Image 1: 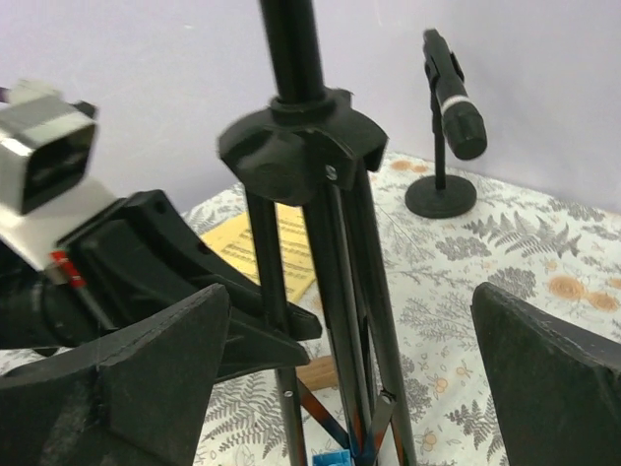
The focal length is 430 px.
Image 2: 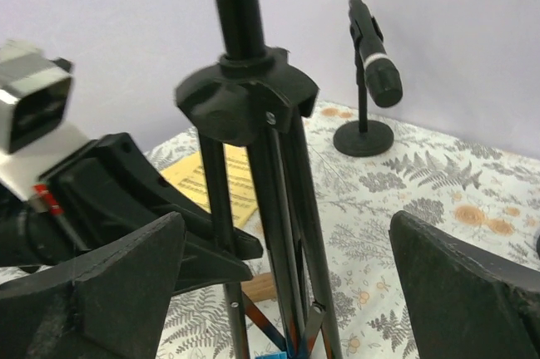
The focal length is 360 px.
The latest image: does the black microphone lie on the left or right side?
Right
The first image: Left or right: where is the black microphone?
Right
